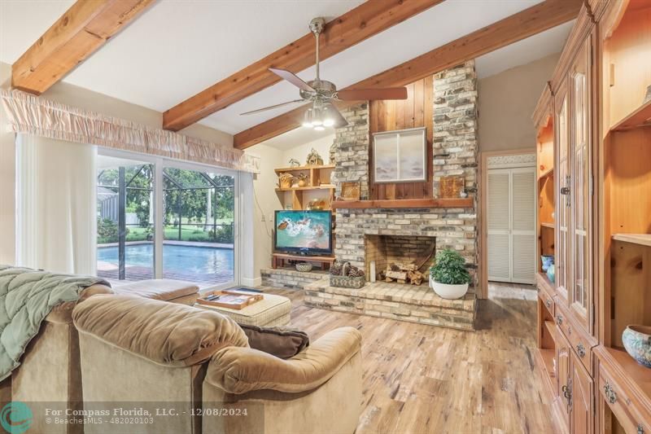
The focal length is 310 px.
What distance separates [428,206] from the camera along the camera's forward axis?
3.98m

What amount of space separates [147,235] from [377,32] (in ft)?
11.7

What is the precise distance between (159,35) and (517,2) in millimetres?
3351

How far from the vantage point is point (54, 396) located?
4.39ft

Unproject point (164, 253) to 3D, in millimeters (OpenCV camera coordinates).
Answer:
(-2214, 504, 4285)

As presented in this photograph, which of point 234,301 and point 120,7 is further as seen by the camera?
point 234,301

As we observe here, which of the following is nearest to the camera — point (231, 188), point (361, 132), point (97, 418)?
point (97, 418)

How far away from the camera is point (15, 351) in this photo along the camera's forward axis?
1384 millimetres

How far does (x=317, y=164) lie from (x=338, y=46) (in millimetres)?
2670

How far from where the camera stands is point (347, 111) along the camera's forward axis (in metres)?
4.60

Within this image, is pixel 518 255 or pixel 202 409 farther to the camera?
pixel 518 255

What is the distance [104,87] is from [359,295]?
12.0 feet

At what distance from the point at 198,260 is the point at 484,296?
4445mm

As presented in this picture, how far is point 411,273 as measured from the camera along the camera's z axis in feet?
14.4

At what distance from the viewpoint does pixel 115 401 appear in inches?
44.7

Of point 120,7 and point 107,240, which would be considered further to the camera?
point 107,240

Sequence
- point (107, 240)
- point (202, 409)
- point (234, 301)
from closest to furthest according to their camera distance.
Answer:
point (202, 409) < point (234, 301) < point (107, 240)

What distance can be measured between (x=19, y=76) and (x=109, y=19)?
3.87ft

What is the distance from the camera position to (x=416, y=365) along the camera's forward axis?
8.59 ft

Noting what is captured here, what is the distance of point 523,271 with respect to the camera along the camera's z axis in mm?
5430

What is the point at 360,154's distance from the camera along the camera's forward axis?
4512 millimetres

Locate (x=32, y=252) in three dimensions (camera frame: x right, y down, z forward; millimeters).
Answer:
(-2529, 310, 2689)

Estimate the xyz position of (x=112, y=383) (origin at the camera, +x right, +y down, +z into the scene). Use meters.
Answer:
(-0.77, 0.61, 1.13)
